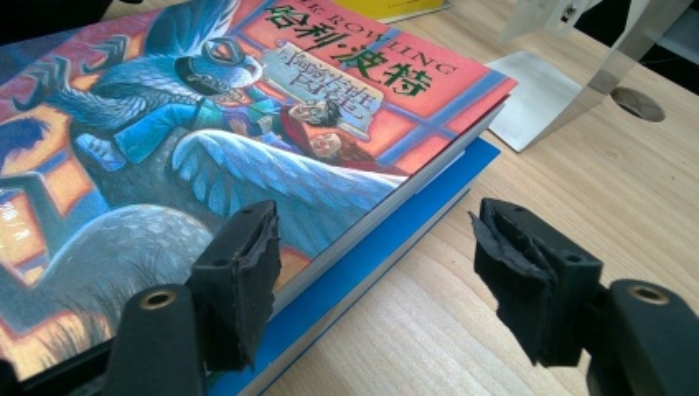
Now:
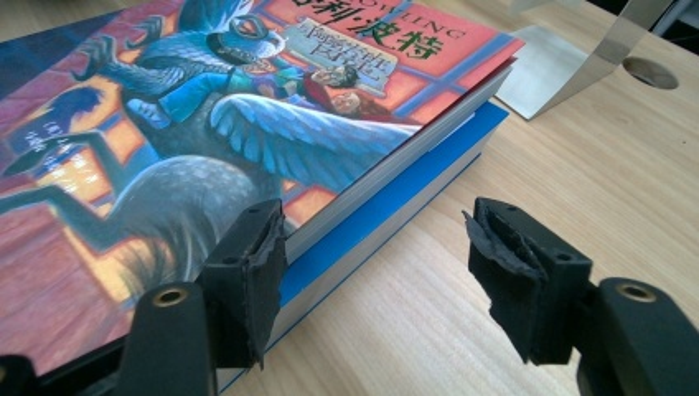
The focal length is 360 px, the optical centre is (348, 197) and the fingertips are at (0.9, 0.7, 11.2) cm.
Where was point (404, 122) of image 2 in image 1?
[389, 172]
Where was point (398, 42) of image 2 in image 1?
[384, 74]
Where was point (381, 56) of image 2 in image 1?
[366, 91]
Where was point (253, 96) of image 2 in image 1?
[223, 132]
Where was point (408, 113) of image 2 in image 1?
[393, 160]
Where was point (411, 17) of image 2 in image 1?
[399, 47]
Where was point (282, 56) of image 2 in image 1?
[258, 86]
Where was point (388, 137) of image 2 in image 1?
[371, 189]
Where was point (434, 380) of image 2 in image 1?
out of view
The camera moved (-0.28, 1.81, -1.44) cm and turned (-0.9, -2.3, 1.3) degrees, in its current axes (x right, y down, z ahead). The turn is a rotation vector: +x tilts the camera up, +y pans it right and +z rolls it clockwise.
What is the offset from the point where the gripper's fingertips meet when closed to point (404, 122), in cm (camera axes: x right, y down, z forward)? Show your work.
Same point in image 1: (389, 172)
Lens distortion: small
Corrected for the turn = (389, 172) rotated by (0.9, 2.3, -1.3) degrees = (403, 165)
Disparity in y = 165 - 122 = 43 px
Pixels from centre = 165 - 197 = -32 px
Depth = (focal length * move down - pixels from centre * move ahead) / disparity = (360 * 1.81 - (-32) * (-1.44)) / 43 = (651.6 - 46.08) / 43 = 605.52 / 43 = 14.1 cm
Right of the camera = (x - centre x) * depth / focal length = (404 - 348) * 14.1 / 360 = 2.2 cm
Down from the camera = (y - centre y) * depth / focal length = (122 - 197) * 14.1 / 360 = -2.9 cm
Offset = (right, down, depth) - fingertips = (2.2, -2.9, 14.1) - (0.9, 0.7, 11.2) = (1.3, -3.6, 2.9) cm
Between the fingers? no
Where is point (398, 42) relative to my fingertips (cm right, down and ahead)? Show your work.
Same point in image 1: (384, 74)
Lens distortion: small
Corrected for the turn = (384, 74) rotated by (0.9, 2.3, -1.3) degrees = (396, 66)
Disparity in y = 66 - 42 = 24 px
Pixels from centre = 66 - 197 = -131 px
Depth = (focal length * move down - pixels from centre * move ahead) / disparity = (360 * 1.81 - (-131) * (-1.44)) / 24 = (651.6 - 188.64) / 24 = 462.96 / 24 = 19.3 cm
Right of the camera = (x - centre x) * depth / focal length = (398 - 348) * 19.3 / 360 = 2.7 cm
Down from the camera = (y - centre y) * depth / focal length = (42 - 197) * 19.3 / 360 = -8.3 cm
Offset = (right, down, depth) - fingertips = (2.7, -8.3, 19.3) - (0.9, 0.7, 11.2) = (1.8, -9.0, 8.1) cm
Between the fingers? no
